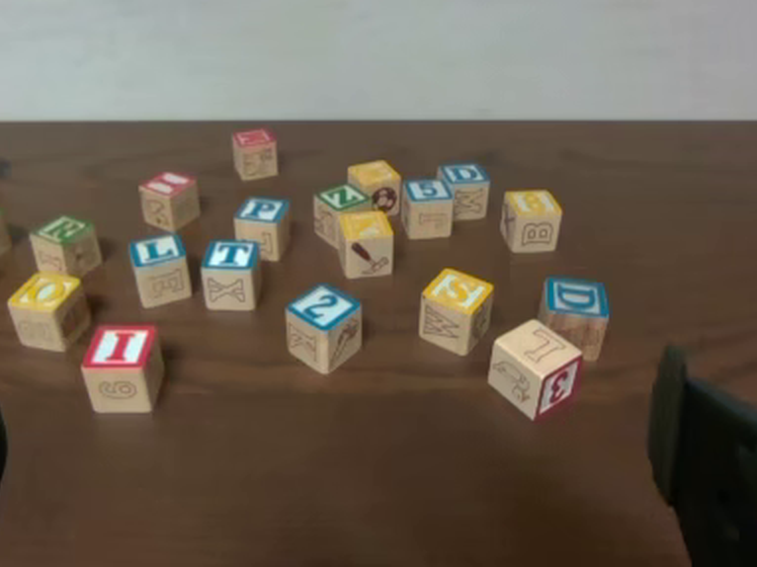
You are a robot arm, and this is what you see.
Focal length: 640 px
Judging by the image, how wide do you think the yellow-faced cube at (457, 297) is?
=> 4.0 cm
Depth of the yellow-faced cube at (457, 297) from the viewer?
=> 34.3 cm
